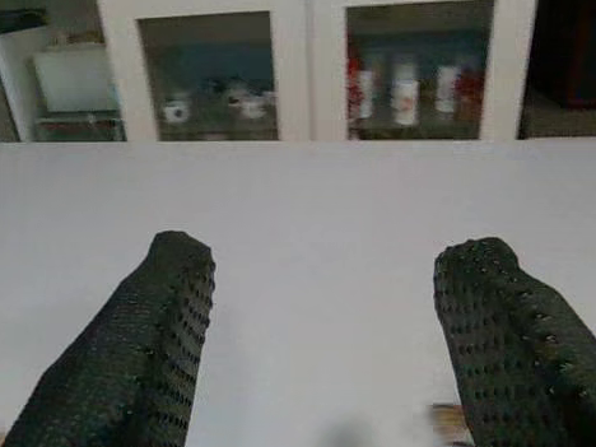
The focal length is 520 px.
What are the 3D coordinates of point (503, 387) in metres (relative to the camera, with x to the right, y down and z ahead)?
(0.030, 0.024, 0.076)

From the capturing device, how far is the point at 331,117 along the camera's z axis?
910 mm

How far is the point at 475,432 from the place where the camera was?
3.40 inches

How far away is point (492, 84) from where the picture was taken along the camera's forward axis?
2.830 ft

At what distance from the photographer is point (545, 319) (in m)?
0.071

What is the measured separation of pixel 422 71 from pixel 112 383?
3.010 ft

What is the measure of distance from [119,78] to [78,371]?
937 millimetres

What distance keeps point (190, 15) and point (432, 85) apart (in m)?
0.436

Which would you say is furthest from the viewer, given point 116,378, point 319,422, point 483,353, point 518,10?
point 518,10

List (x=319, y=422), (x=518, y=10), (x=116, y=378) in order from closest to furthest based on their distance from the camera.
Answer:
(x=116, y=378)
(x=319, y=422)
(x=518, y=10)

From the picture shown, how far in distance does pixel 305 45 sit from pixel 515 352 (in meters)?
0.855

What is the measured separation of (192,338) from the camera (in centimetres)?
8.7

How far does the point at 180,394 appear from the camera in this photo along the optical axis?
77mm

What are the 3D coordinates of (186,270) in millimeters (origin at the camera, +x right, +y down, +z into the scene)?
(-18, 8, 85)

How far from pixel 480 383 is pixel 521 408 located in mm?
14

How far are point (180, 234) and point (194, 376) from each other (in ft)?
0.090

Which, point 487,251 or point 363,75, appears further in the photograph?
point 363,75

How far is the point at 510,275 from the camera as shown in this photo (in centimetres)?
8.2

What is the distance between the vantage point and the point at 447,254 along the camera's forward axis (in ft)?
0.331

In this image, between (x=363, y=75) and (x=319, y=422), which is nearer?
(x=319, y=422)

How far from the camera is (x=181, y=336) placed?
7.8 centimetres

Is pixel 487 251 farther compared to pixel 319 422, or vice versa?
pixel 319 422

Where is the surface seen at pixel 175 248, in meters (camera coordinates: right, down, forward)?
(-0.022, 0.005, 0.092)
